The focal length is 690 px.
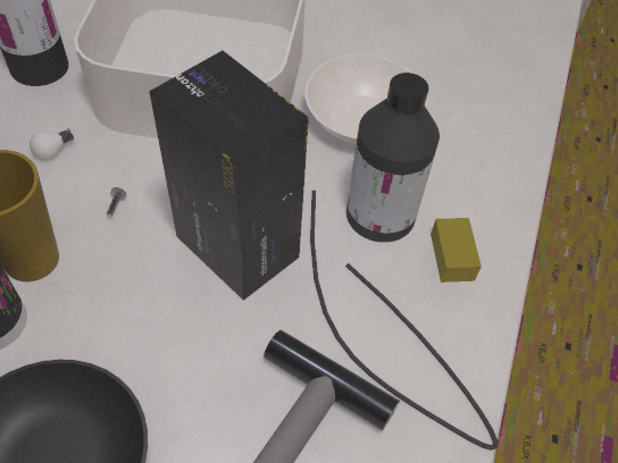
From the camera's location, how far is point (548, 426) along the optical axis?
126.8 cm

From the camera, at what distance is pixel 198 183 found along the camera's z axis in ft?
1.703

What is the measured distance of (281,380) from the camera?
0.553 m

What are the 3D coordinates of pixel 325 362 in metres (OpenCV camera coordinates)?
(0.013, 0.102, 0.536)

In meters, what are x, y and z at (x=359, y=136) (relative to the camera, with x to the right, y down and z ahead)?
(0.041, -0.077, 0.566)

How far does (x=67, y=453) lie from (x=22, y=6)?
16.21 inches

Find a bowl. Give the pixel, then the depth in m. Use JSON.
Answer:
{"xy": [42, 459], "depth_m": 0.503}

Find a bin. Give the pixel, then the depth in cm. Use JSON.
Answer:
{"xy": [186, 25], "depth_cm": 79.9}

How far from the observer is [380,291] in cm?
60.7

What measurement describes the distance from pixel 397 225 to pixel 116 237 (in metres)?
0.252

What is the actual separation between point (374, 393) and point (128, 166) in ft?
1.080

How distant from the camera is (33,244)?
21.91 inches

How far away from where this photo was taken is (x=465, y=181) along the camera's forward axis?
0.688m

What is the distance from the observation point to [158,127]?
0.515 meters

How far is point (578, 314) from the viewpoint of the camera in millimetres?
1414

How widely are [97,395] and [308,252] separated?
218 millimetres

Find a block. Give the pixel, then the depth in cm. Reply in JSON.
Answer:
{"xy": [454, 250], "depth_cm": 60.8}
